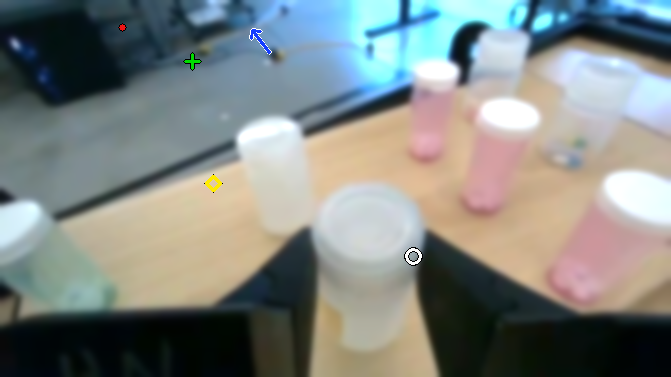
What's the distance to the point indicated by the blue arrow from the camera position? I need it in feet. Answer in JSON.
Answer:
{"estimate_ft": 9.4}
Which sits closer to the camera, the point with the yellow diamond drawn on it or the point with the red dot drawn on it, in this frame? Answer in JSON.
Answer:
{"estimate": "point with the yellow diamond drawn on it"}
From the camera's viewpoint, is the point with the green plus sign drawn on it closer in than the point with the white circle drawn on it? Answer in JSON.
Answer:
{"estimate": false}
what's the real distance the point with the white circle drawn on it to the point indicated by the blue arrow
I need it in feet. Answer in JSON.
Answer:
{"estimate_ft": 10.5}
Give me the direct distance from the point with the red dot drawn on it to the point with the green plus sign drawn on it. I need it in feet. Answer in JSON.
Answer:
{"estimate_ft": 1.9}
